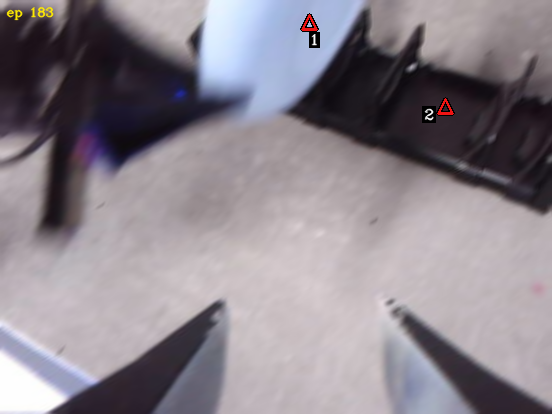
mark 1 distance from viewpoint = 33.9 cm
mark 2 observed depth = 56.0 cm
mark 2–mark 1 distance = 27.1 cm
